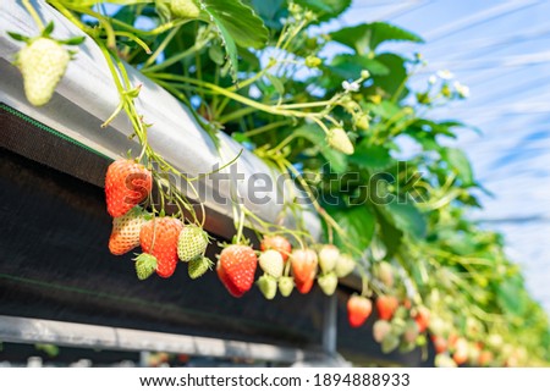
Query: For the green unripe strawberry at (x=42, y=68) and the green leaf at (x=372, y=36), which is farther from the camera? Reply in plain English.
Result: The green leaf is deeper.
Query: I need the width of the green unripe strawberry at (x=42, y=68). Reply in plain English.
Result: Around 2.5 cm, I'd say.
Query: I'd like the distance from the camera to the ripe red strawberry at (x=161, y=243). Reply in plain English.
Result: 62.4 cm, roughly.
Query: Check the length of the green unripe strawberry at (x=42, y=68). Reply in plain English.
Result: Roughly 3.5 cm at its longest.
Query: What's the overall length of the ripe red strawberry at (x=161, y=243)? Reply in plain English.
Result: Maybe 3.8 cm.
